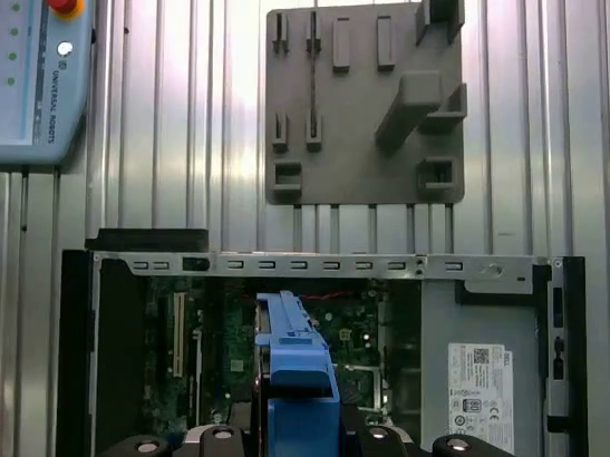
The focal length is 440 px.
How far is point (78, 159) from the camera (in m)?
0.513
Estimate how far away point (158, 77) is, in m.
0.511
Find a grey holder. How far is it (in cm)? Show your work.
Position in the image: (367, 93)
Opposite edges: (267, 98), (466, 98)
Span in pixels = 466 - 267 = 199 px
Real span ≈ 20.3 cm
Depth = focal length × real span / span in pixels = 440 × 20.3 / 199 = 44.9 cm
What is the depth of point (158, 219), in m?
0.500
